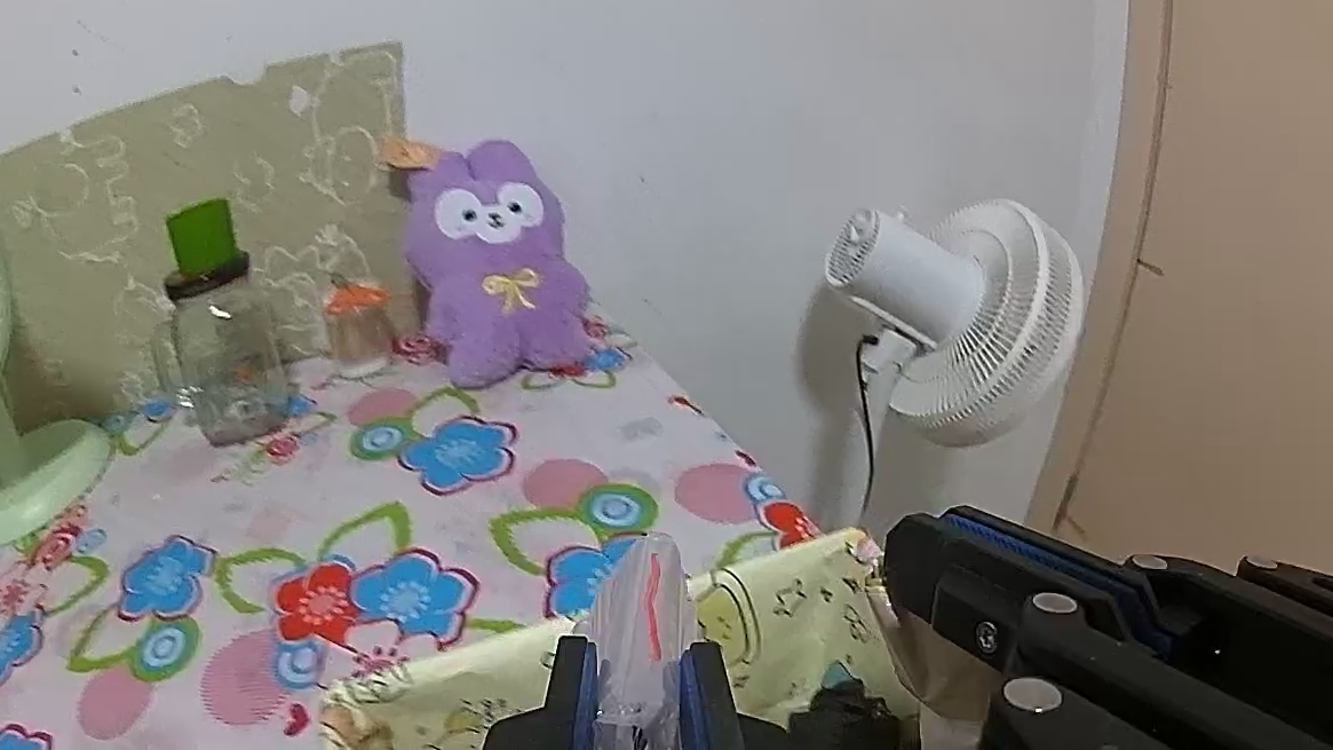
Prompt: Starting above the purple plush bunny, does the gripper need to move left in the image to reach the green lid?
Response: yes

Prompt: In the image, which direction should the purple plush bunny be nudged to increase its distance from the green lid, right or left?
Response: right

